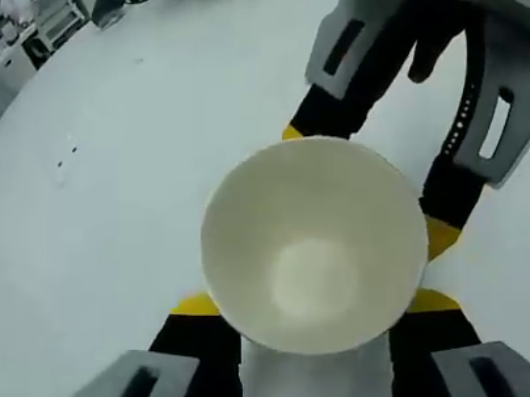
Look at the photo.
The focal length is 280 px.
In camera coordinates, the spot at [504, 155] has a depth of 7 centimetres.
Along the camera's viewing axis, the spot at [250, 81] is 33 centimetres out.
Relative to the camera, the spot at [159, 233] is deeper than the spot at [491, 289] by 9 centimetres.
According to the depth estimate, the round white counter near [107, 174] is 30 centimetres from the camera.
